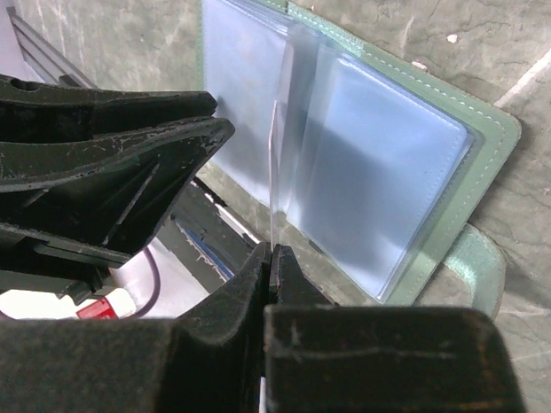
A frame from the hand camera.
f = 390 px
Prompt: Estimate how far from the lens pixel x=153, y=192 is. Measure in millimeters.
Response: ~182 millimetres

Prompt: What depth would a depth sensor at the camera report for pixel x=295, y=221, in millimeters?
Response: ~200 millimetres

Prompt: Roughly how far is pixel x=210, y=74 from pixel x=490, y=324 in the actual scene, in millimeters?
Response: ~187 millimetres

